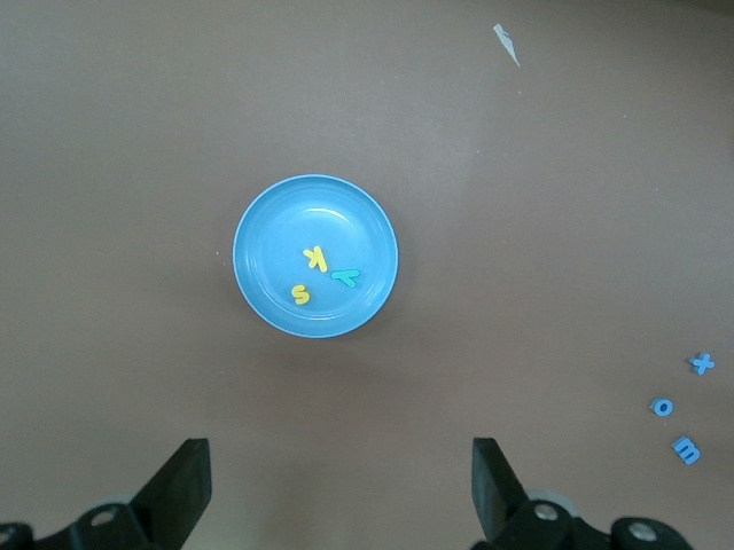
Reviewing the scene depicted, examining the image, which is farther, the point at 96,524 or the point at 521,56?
the point at 521,56

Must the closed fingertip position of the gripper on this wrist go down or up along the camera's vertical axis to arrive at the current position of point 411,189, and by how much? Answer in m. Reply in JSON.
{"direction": "up", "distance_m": 0.174}

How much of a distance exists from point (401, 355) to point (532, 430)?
213 millimetres

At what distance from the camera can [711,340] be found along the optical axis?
59.6 centimetres

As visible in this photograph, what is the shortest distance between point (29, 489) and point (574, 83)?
88.7cm

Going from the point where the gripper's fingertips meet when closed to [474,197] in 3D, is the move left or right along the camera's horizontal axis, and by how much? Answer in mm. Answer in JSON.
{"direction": "right", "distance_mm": 140}

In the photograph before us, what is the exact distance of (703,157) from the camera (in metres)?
0.554

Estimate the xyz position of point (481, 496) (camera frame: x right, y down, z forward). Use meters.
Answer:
(0.035, 0.068, 0.138)

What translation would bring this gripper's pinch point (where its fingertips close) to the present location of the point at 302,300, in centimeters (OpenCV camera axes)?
(-7.6, -3.6, 39.6)

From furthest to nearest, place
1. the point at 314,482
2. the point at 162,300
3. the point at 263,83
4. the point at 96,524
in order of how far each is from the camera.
the point at 314,482, the point at 162,300, the point at 263,83, the point at 96,524

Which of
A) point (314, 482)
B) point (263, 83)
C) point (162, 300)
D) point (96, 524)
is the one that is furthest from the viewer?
point (314, 482)

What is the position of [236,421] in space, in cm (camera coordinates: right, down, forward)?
(-18.0, 19.0, 59.5)

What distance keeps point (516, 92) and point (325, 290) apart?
337mm

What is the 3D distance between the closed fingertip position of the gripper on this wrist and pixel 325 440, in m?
0.469

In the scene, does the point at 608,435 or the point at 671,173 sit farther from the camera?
the point at 608,435

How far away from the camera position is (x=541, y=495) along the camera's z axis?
2.033 ft

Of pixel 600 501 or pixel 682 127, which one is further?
pixel 600 501

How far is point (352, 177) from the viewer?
54.6 centimetres

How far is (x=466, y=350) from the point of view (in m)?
0.587

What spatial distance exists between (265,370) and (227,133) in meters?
0.302

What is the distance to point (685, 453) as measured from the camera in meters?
0.617

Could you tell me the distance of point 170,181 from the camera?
1.773 feet

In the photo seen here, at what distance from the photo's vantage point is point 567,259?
57.1cm

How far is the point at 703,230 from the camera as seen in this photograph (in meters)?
0.570

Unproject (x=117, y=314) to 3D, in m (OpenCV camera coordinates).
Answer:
(-0.324, 0.044, 0.566)

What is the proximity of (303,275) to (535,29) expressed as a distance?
406 mm

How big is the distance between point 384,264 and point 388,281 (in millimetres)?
22
